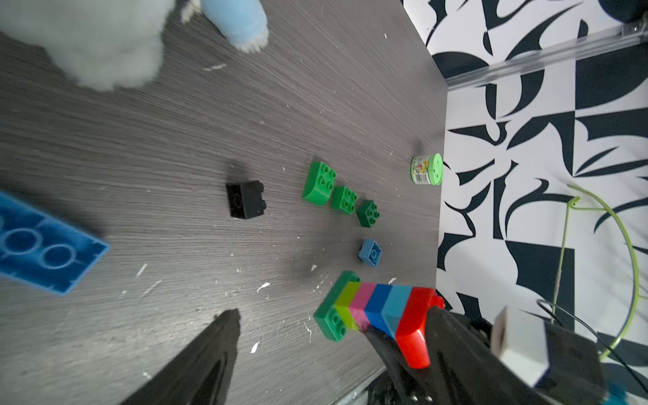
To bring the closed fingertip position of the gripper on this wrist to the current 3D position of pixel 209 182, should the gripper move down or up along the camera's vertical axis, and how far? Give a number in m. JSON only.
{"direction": "up", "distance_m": 0.062}

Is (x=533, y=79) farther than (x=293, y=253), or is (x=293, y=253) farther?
(x=533, y=79)

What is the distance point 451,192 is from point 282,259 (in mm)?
668

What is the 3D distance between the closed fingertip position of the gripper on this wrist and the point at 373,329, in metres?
0.15

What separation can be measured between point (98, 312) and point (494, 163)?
861 mm

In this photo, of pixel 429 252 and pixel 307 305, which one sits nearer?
pixel 307 305

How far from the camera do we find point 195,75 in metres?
0.20

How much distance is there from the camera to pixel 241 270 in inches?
9.15

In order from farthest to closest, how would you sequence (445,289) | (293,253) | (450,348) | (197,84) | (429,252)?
(445,289)
(429,252)
(293,253)
(197,84)
(450,348)

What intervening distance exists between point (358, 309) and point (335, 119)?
24.1 cm

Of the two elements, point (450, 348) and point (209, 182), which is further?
point (209, 182)

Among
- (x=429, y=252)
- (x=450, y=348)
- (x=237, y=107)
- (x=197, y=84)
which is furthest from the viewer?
(x=429, y=252)

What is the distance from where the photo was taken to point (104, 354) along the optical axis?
159 millimetres

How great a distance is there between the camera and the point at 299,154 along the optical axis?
0.939 ft

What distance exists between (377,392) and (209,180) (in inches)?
17.85

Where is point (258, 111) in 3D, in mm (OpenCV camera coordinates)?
(-77, -84, 243)

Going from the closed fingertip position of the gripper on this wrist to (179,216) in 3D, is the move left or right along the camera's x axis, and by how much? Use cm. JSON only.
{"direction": "left", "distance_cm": 12.7}

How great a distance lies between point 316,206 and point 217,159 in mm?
138

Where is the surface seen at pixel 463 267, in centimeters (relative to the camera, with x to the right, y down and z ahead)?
(41.2, 20.8, 69.9)

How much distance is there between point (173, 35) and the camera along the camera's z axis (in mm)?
186

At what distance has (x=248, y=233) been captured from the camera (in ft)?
0.78

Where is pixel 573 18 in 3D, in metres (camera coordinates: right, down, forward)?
(0.577, -0.393, 0.534)

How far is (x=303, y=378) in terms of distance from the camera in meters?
0.30

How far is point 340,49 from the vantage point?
342 millimetres

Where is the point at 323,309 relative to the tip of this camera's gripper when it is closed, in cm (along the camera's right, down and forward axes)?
(-0.7, 6.4, 14.6)

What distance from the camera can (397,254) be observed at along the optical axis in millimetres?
490

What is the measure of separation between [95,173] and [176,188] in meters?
0.05
